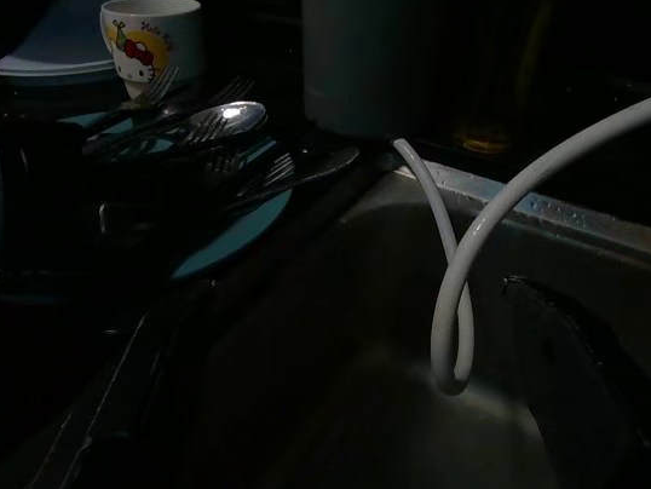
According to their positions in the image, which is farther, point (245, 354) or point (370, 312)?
point (370, 312)

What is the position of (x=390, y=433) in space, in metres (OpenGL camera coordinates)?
(0.057, -0.166, -0.435)

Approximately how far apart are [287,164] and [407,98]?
13.0 cm

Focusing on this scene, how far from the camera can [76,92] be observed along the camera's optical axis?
46.7 cm

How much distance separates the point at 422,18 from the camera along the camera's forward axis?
0.348m

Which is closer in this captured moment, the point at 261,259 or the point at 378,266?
the point at 261,259

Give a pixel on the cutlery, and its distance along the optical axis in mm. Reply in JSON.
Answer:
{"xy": [222, 138], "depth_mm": 337}

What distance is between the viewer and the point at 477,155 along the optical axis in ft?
1.291

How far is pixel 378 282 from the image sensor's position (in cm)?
40.5

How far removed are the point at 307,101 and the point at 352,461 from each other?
307 millimetres

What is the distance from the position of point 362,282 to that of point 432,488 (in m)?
0.179

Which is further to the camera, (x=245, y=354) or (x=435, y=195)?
(x=435, y=195)

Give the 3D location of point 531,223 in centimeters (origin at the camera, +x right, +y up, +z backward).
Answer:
(15.7, 1.6, -37.1)

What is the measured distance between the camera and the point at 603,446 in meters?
0.072

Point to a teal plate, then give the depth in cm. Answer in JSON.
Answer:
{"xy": [237, 226], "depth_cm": 26.9}

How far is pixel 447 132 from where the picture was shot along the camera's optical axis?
1.366 feet

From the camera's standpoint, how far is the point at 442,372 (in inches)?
10.10

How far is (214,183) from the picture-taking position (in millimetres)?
309

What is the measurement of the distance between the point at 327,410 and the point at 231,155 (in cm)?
23.5
